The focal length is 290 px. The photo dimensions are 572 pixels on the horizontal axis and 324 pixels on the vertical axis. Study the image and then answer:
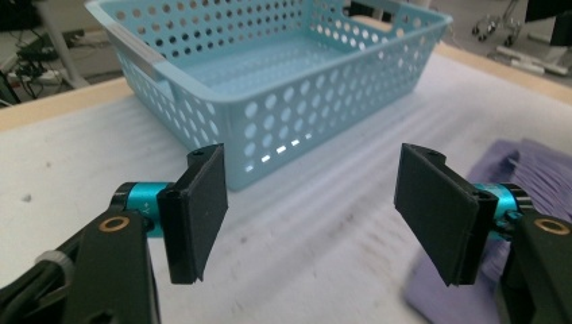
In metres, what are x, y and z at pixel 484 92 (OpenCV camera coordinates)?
(0.253, -0.089, 0.370)

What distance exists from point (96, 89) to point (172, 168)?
6.62 inches

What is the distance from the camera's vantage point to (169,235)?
7.4 cm

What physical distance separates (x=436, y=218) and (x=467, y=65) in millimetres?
441

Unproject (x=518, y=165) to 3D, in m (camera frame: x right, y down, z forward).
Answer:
(0.184, 0.003, 0.230)

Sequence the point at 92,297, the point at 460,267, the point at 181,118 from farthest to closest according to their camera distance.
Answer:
the point at 181,118 → the point at 460,267 → the point at 92,297

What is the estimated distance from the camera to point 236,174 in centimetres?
20.3

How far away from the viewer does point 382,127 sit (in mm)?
293

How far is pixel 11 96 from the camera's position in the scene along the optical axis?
1.249 m

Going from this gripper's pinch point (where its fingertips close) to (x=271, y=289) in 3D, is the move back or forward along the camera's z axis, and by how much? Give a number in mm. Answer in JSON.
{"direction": "forward", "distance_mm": 54}

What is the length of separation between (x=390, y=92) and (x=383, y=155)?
0.268ft

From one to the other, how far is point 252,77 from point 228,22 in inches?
3.03

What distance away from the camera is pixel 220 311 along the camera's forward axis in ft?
0.510

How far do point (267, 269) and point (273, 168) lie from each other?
0.267 feet

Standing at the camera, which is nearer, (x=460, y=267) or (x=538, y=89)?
(x=460, y=267)

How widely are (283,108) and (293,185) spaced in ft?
0.205

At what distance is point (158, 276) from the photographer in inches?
6.54

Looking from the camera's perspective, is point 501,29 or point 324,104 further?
point 501,29

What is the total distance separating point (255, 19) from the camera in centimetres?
37.8

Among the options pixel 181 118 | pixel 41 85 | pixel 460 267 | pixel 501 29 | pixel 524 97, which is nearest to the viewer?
pixel 460 267

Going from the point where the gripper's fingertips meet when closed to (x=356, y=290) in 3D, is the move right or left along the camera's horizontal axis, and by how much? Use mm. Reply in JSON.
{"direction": "right", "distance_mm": 31}

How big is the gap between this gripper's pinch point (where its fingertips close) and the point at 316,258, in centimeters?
9.2

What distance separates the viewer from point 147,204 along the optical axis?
0.257ft

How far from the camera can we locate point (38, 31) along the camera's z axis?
6.068 ft

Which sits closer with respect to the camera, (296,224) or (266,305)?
(266,305)

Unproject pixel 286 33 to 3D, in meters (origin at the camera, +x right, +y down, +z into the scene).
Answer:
(0.001, -0.187, 0.423)

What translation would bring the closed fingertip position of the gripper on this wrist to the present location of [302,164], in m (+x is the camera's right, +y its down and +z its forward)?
(0.004, 0.000, 0.133)
